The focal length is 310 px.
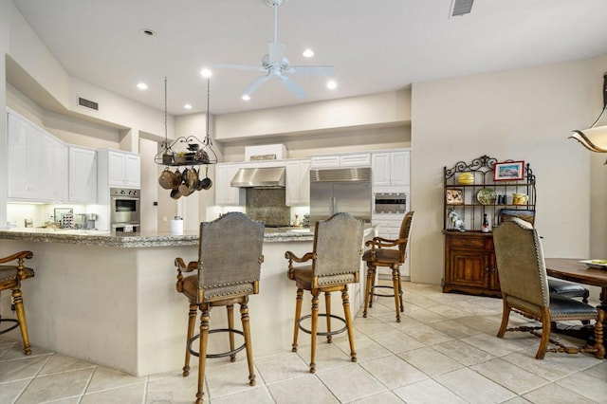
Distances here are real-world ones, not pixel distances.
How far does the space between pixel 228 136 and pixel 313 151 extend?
197 cm

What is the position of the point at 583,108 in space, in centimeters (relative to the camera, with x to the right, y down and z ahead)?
(395, -132, 434)

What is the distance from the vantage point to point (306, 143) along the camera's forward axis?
22.0 ft

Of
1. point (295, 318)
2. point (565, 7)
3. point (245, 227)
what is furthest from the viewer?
point (565, 7)

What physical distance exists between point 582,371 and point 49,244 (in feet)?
14.4

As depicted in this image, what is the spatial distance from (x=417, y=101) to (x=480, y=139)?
1177mm

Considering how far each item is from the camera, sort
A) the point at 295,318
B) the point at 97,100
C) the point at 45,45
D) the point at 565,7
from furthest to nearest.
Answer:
the point at 97,100 → the point at 45,45 → the point at 565,7 → the point at 295,318

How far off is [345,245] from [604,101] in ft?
14.8

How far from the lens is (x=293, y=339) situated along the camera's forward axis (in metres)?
2.67

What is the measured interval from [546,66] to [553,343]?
397 cm

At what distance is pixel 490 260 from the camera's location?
4355mm

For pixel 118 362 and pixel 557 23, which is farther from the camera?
pixel 557 23

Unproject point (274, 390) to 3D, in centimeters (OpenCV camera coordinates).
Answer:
(-19, 127, 208)

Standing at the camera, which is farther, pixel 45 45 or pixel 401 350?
pixel 45 45

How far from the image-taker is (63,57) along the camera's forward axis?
4297 millimetres

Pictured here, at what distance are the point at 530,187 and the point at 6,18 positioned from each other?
6.69 metres

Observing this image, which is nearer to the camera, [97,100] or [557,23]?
[557,23]

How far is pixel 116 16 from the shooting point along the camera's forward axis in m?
3.39

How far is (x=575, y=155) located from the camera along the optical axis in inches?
172

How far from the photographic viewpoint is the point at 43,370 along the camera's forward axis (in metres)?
2.32

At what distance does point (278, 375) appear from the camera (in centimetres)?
226

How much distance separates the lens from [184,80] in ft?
16.6

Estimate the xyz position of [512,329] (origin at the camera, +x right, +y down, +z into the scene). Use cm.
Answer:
(199, 122, 294)
